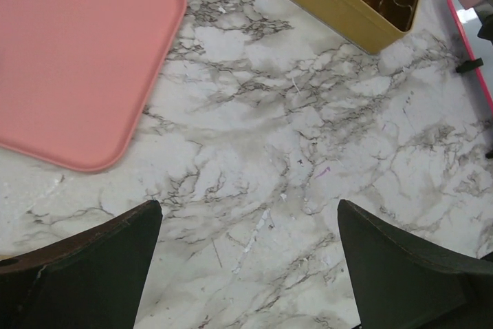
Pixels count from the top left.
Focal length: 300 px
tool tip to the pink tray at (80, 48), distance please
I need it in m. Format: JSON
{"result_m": 0.242}
